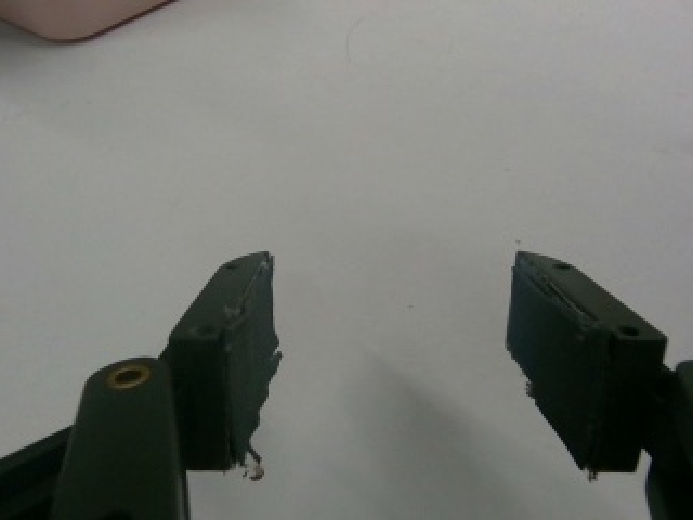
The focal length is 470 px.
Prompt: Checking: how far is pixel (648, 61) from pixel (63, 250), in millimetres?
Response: 302 millimetres.

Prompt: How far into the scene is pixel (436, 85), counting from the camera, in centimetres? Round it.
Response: 24 centimetres.

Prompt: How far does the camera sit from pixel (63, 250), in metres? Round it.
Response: 0.16 metres.

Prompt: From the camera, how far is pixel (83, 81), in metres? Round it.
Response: 0.23 metres.

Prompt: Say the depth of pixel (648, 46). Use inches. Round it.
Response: 11 inches.

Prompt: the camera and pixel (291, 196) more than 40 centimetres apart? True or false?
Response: False.

